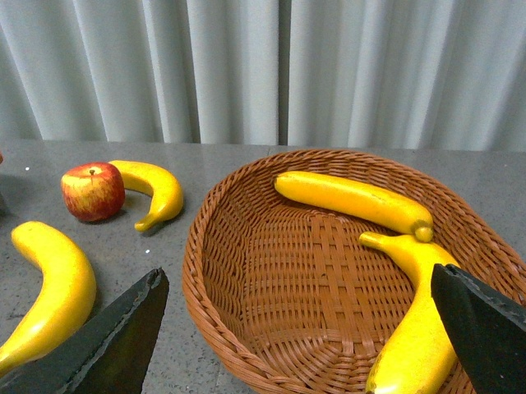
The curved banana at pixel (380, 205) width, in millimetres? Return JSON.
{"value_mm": 38}
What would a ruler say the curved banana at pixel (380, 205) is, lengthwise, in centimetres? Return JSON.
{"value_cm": 17.7}
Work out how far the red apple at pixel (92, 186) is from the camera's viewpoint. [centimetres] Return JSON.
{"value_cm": 38.1}
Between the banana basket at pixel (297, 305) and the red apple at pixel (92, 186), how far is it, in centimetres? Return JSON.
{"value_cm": 27.2}
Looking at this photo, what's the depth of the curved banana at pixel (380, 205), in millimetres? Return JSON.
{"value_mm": 345}
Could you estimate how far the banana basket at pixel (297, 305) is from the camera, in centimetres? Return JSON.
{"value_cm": 27.8}
